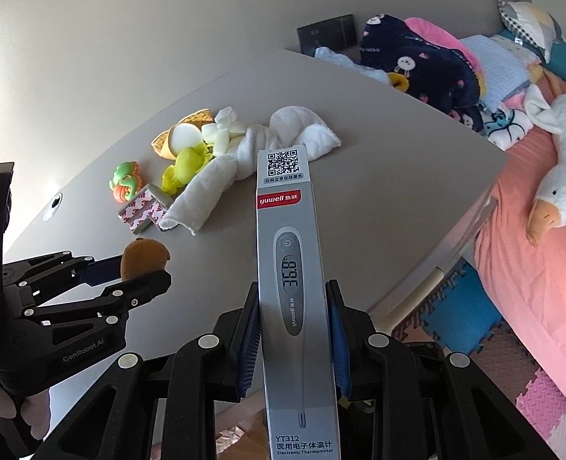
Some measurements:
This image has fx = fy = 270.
How much distance separates the camera from the surface at [179, 124] (centimetres)? -> 31.3cm
Report the depth value at the surface at [92, 53]. (Unit: centimetres) -> 30.5cm
Depth estimate for the surface at [507, 319], please. (Unit: centimetres) -> 65.6cm
Looking at this photo, is the surface at [74, 189] farther from the camera than the surface at [359, 105]? Answer yes or no. -> Yes
For this image, determine the depth of the surface at [154, 100]. (Unit: centimetres) -> 43.7cm
How far apart, point to point, are the surface at [74, 189] and the surface at [507, 319] (centimetres)? -> 125.4cm
Estimate the camera's range to the surface at [239, 178]. (Unit: centimetres) -> 28.2cm
How long would a straight line from the surface at [92, 53] to the surface at [179, 124] be (centimetres)? -> 26.0cm
